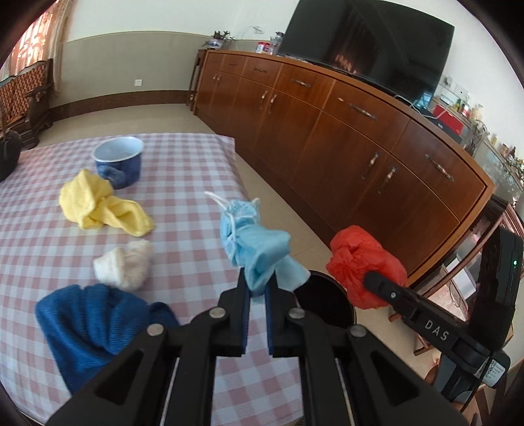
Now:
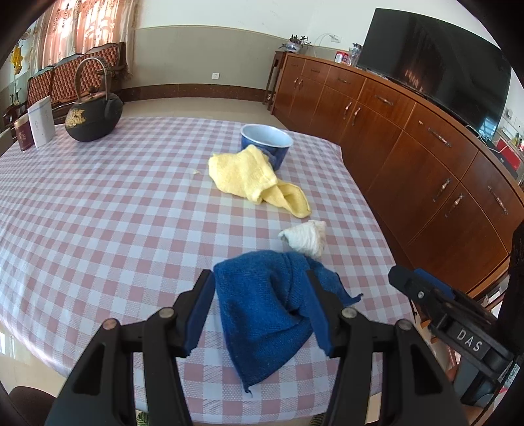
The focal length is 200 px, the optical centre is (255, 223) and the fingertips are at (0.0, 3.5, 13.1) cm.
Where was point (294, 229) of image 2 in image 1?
[100, 259]
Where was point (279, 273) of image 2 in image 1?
[71, 311]
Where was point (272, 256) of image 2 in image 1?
[69, 293]
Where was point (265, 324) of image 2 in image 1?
[83, 359]
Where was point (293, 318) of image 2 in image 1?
[100, 355]
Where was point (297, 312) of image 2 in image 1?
[104, 349]
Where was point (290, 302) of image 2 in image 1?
[91, 339]
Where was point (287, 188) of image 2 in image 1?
[122, 206]
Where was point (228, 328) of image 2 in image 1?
[58, 359]
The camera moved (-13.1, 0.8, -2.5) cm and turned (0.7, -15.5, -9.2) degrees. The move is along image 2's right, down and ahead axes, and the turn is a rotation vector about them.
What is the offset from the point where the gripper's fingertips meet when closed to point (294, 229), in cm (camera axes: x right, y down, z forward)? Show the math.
Match in image 1: (100, 259)
Lens distortion: too large to triangulate
Depth by eye ~ 18.4 cm
Right of the camera = (x - centre x) * depth / focal length = (294 - 255) * 18.4 / 200 = 3.6 cm
Down from the camera = (y - centre y) * depth / focal length = (229 - 223) * 18.4 / 200 = 0.6 cm
Offset = (right, down, depth) - fingertips = (3.6, 0.6, 18.4) - (0.0, 3.5, 13.1) = (3.6, -2.9, 5.3) cm
Would closing now pinch that exact spot? no
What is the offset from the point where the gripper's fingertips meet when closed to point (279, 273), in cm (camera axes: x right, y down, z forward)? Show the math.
Match in image 1: (71, 311)
Lens distortion: too large to triangulate
Depth by eye ~ 14.3 cm
Right of the camera ~ 1.8 cm
Down from the camera ~ 3.7 cm
Offset = (right, down, depth) - fingertips = (1.8, 3.7, 14.3) - (0.0, 3.5, 13.1) = (1.8, 0.2, 1.2) cm
Would closing now pinch that exact spot? maybe
